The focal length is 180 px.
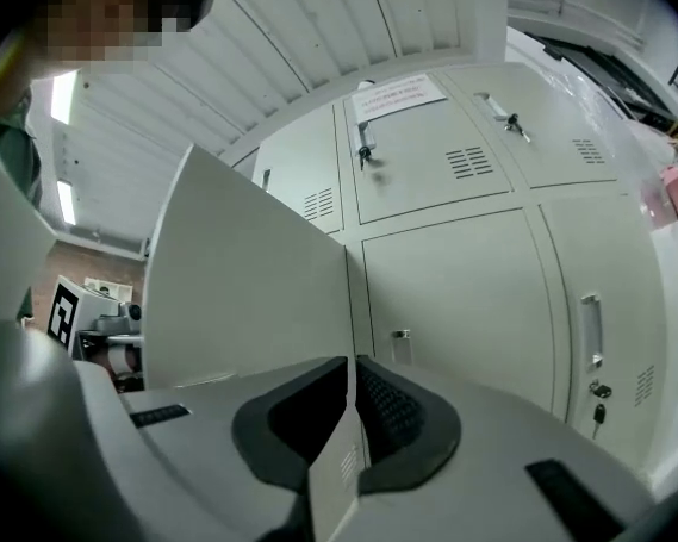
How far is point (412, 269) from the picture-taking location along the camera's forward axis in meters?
0.245

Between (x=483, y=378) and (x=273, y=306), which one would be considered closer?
(x=273, y=306)

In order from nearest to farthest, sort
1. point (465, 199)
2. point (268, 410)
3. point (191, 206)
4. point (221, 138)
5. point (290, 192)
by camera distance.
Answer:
point (268, 410) → point (191, 206) → point (465, 199) → point (290, 192) → point (221, 138)

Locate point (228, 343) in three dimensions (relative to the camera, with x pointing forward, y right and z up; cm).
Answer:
(10.1, -7.0, -4.6)

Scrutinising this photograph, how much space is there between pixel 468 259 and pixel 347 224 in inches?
7.88

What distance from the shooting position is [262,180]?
461 mm

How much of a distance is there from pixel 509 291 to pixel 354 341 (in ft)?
0.760

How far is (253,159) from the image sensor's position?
1.383 m

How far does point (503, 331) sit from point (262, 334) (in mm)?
274

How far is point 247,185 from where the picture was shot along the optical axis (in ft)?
0.435

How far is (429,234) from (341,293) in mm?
157

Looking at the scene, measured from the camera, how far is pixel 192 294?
0.086 metres

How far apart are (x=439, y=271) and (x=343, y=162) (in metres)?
0.282

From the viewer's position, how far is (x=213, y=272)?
10.1 cm

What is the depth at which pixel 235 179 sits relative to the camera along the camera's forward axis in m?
0.122

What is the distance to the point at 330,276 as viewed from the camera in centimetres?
24.2

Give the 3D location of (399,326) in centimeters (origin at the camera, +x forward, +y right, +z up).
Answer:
(23.9, 8.5, -7.9)

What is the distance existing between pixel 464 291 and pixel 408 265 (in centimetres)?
8.6

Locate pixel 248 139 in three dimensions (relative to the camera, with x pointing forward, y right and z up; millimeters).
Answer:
(1347, -844, 1189)

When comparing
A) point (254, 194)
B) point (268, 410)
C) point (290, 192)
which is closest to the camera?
point (268, 410)

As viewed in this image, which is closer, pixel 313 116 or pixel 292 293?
pixel 292 293

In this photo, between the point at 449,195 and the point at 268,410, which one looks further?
the point at 449,195

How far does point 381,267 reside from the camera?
0.874 ft
